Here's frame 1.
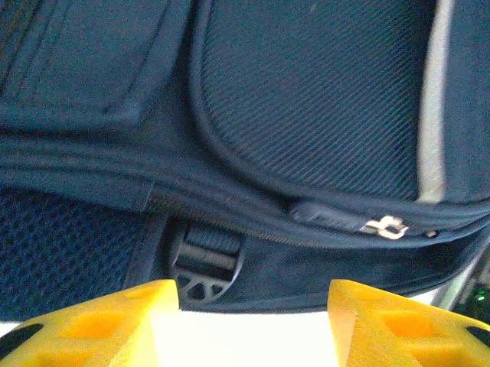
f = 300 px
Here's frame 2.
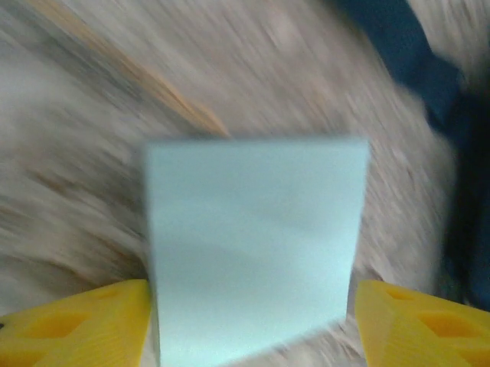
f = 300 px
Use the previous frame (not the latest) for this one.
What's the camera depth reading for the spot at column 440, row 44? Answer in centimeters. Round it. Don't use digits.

thirteen centimetres

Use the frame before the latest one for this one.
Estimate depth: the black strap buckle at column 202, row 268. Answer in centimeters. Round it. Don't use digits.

twelve centimetres

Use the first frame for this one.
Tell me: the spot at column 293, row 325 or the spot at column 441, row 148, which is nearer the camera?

the spot at column 441, row 148

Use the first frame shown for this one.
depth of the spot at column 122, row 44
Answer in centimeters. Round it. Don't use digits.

eleven centimetres

